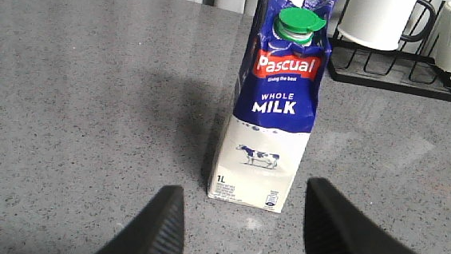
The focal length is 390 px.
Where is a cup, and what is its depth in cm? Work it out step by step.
Position in the image: (380, 5)
Endpoints: (350, 0), (430, 30)
Apparent size = sqrt((430 - 350)**2 + (30 - 0)**2) = 85 px
Real size ~ 13.1 cm
Distance from the camera = focal length * real size / apparent size = 390 * 13.1 / 85 = 60.1 cm
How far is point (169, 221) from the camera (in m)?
0.098
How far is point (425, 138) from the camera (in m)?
0.559
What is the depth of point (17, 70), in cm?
47.1
